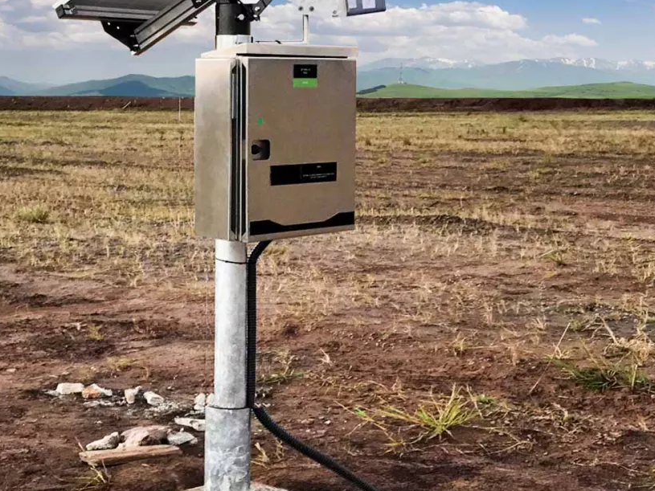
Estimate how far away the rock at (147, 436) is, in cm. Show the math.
Edge pixels: (121, 439), (169, 432)
Actual span ≈ 27.2 cm
Apparent span = √((169 − 121)² + (439 − 432)²) = 49 px
Focal length ≈ 1060 px
Distance = focal length × actual span / apparent span = 1060 × 27.2 / 49 = 588.4 cm
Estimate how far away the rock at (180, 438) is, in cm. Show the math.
Edge pixels: (167, 441), (197, 438)
Actual span ≈ 17.4 cm
Apparent span = √((197 − 167)² + (441 − 438)²) = 30 px
Distance = focal length × actual span / apparent span = 1060 × 17.4 / 30 = 614.8 cm
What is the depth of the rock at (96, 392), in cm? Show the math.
Edge pixels: (81, 393), (112, 392)
Actual span ≈ 20.7 cm
Apparent span = √((112 − 81)² + (393 − 392)²) = 31 px
Distance = focal length × actual span / apparent span = 1060 × 20.7 / 31 = 707.8 cm
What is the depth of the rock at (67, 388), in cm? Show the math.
Edge pixels: (54, 389), (84, 389)
Actual span ≈ 19.7 cm
Apparent span = 84 − 54 = 30 px
Distance = focal length × actual span / apparent span = 1060 × 19.7 / 30 = 696.1 cm
